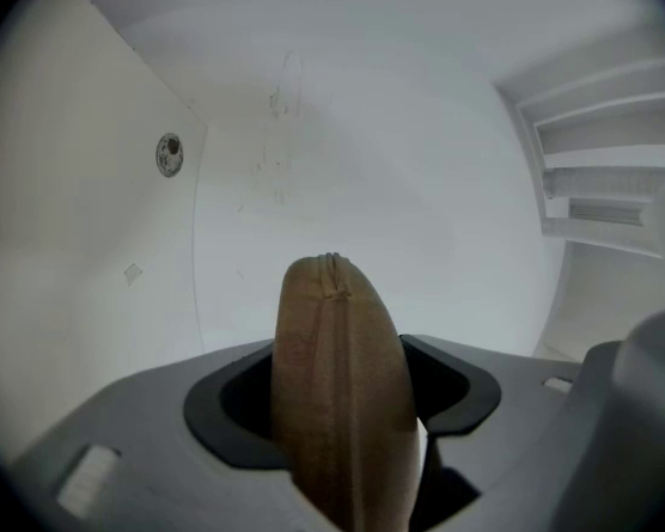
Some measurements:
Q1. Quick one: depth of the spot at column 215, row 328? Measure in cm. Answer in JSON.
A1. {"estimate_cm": 37.2}

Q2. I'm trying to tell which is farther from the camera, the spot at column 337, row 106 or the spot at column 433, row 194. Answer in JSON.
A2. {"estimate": "spot at column 433, row 194"}

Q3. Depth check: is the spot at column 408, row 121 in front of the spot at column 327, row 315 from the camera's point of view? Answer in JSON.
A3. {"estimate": false}

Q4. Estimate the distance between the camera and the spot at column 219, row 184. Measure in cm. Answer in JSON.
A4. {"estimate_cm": 30.2}

